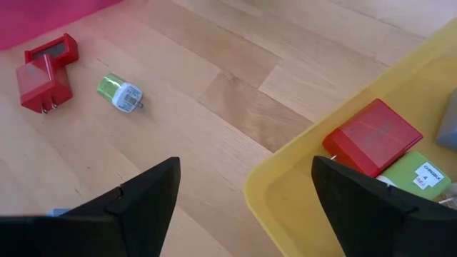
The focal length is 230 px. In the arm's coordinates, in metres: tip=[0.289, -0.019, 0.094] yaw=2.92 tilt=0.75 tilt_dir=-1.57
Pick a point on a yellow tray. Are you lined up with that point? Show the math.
Yellow tray: pixel (286, 193)
Where the gripper would land if lowered vertically: (263, 191)
Offset right in the picture ≈ 0.020 m
Offset up in the picture ≈ -0.001 m
Picture right, in the arm's axes = (cos(yaw), sin(yaw)) = (cos(2.92), sin(2.92)) = (-0.976, 0.220)
Picture up, in the arm's axes = (-sin(yaw), cos(yaw)) = (-0.220, -0.976)
Move = offset right × picture right + offset up × picture up = 0.020 × (-0.976, 0.220) + (-0.001) × (-0.220, -0.976) = (-0.019, 0.005) m
Goal = tip + move = (0.289, -0.019) + (-0.019, 0.005) = (0.270, -0.014) m
Distance to move = √((-0.019)² + 0.005²) = 0.01965 m
Lined up (within 0.02 m)? 0.01965 < 0.02, so yes
